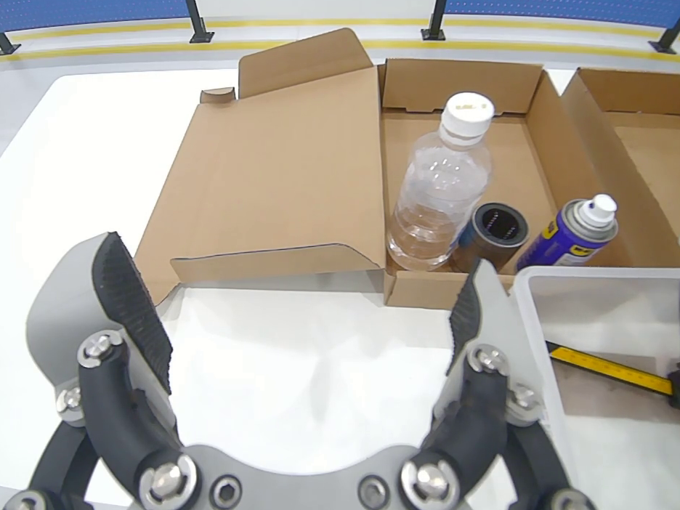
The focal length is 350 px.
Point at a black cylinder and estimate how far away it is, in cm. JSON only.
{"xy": [499, 227], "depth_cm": 32.2}
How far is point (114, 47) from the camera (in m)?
2.20
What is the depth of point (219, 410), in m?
0.30
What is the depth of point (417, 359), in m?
0.32
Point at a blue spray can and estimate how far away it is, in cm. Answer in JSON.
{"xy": [572, 232], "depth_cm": 27.8}
